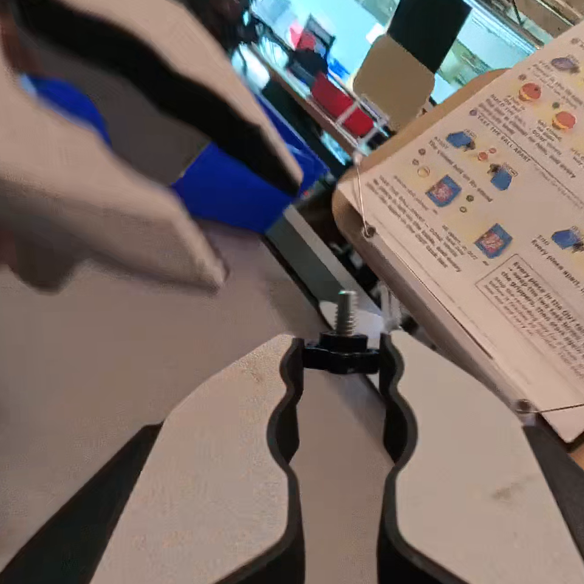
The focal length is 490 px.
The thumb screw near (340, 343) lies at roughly 13.2 centimetres from the camera.
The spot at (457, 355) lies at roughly 37.3 centimetres from the camera.
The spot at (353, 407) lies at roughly 40.1 centimetres from the camera.
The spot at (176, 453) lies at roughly 8.6 centimetres from the camera.
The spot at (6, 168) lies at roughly 11.1 centimetres from the camera.
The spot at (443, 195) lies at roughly 43.6 centimetres from the camera.
